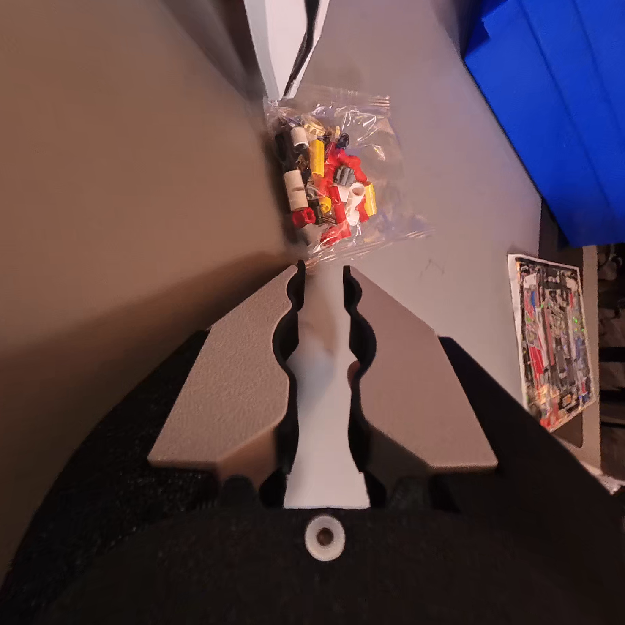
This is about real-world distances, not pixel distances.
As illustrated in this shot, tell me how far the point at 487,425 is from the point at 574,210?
38.9cm

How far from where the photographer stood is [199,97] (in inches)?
5.29

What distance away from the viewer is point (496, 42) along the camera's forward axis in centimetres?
24.6

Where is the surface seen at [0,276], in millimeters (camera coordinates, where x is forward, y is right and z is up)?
(97, -85, 10)

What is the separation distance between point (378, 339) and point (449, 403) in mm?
26

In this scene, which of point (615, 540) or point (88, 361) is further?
point (88, 361)

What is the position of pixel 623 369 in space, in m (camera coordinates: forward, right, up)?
(2.450, 2.323, -0.428)

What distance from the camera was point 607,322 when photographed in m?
1.972

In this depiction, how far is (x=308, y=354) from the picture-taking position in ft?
0.512

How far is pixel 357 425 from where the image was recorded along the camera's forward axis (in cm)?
7.6

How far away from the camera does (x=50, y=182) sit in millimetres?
105

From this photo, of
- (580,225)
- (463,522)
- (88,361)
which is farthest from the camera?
(580,225)

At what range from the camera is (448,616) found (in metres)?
0.043

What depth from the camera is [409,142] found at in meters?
0.217

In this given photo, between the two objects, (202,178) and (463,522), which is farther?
(202,178)

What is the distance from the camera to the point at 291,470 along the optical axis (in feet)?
0.478

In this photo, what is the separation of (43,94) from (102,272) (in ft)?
0.184

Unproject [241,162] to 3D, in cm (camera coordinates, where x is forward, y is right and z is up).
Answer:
(14.4, -3.0, 6.4)

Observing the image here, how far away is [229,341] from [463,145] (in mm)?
262

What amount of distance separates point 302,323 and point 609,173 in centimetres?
33.4

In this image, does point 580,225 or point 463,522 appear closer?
point 463,522

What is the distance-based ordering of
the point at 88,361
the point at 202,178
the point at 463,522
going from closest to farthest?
the point at 463,522 < the point at 88,361 < the point at 202,178

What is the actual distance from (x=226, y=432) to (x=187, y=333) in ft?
0.209
